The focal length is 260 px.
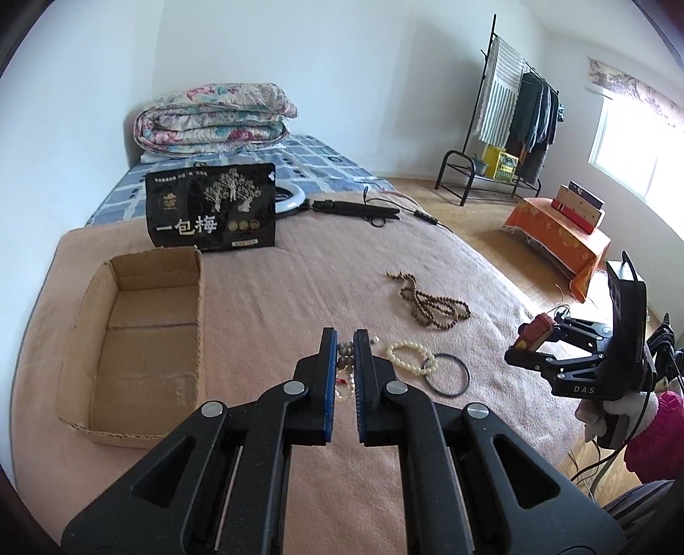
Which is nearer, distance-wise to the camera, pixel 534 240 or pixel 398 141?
pixel 534 240

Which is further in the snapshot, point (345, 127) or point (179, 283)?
point (345, 127)

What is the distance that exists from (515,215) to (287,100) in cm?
156.0

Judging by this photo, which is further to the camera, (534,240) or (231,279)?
(534,240)

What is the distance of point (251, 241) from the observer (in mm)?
444

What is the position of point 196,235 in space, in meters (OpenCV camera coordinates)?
(-0.250, -0.058, 0.399)

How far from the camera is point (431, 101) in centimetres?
174.4

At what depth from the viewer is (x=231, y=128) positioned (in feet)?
3.153

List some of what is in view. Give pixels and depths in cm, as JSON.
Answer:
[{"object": "cardboard box", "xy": [145, 341], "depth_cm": 25.6}]

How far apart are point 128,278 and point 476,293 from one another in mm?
602

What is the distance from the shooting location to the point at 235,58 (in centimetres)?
106.1

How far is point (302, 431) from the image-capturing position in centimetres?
6.6

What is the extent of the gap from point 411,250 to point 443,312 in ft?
0.597

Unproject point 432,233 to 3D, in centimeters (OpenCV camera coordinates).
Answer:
(22.1, -8.9, 62.0)

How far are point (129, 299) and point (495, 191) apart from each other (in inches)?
121.51

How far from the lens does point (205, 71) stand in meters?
1.029

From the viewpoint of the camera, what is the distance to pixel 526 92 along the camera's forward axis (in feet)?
4.753

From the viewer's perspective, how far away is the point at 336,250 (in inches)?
19.47
